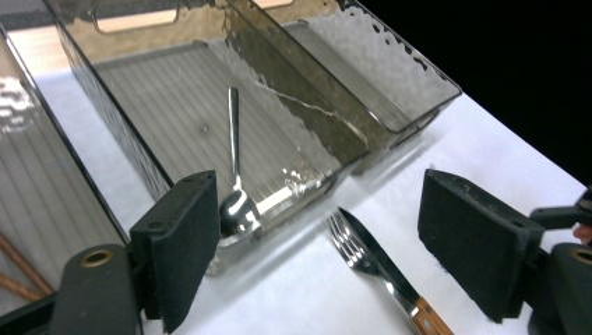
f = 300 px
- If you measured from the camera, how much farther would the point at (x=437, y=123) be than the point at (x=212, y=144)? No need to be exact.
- ~5 inches
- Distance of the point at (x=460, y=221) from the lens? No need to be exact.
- ~3 inches
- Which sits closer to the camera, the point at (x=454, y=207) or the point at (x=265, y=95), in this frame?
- The point at (x=454, y=207)
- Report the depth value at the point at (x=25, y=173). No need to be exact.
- ~9 inches
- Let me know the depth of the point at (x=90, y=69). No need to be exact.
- ~9 inches
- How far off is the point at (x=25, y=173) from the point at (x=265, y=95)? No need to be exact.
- ~9 inches
